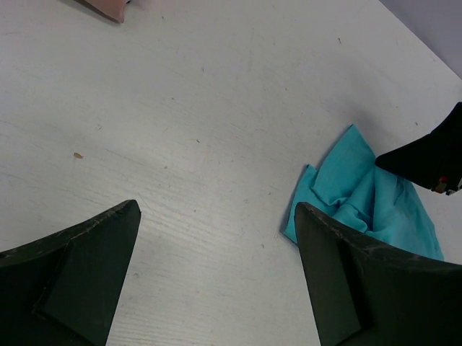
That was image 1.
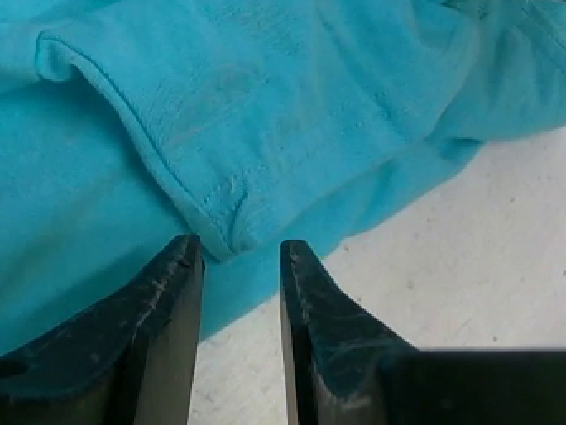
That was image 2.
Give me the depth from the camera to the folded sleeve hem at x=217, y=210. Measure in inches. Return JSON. {"answer_in": 6.3}
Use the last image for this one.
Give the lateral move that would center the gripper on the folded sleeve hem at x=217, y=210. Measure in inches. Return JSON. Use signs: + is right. {"right_in": -0.2}
